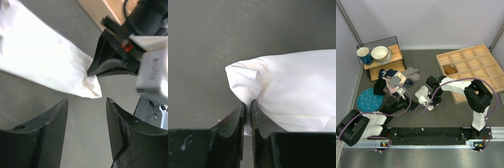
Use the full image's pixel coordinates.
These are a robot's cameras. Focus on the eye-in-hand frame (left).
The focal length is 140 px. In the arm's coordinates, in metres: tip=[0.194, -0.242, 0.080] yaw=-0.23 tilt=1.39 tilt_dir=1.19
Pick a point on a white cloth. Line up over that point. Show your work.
White cloth: at (34, 59)
Going straight down, the gripper lands at: (54, 113)
Error right in the picture ~ -0.045 m
Error up in the picture ~ 0.073 m
Picture right, in the arm's axes = (cos(yaw), sin(yaw)) = (cos(-0.23), sin(-0.23)) = (0.974, -0.228)
Picture up, in the arm's axes = (-sin(yaw), cos(yaw)) = (0.228, 0.974)
Move = error right * picture right + error up * picture up = -0.045 * (0.974, -0.228) + 0.073 * (0.228, 0.974) = (-0.027, 0.081) m
New position = tip + move = (0.194, -0.242) + (-0.027, 0.081) = (0.167, -0.161) m
Distance to move = sqrt((-0.027)**2 + 0.081**2) = 0.085 m
Lined up before moving (within 0.02 m)? 0.085 >= 0.02, so no
